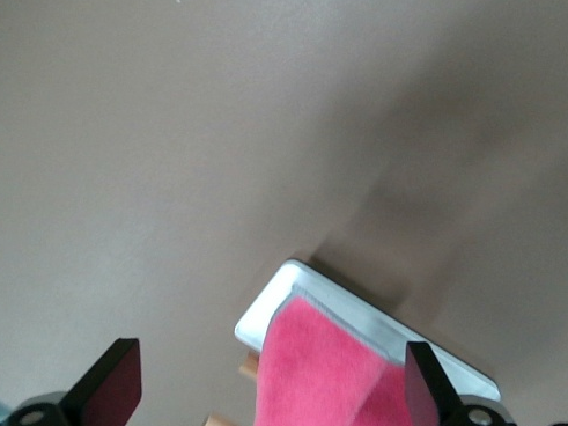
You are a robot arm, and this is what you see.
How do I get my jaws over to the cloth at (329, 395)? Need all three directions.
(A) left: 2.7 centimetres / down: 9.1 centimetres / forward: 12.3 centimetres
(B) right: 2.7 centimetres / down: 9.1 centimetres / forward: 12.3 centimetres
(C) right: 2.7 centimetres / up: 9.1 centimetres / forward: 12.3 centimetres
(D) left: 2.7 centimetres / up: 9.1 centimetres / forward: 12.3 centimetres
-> (B)
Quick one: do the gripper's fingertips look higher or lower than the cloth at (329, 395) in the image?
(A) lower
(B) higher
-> (B)
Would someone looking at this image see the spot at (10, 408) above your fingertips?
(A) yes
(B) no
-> (B)
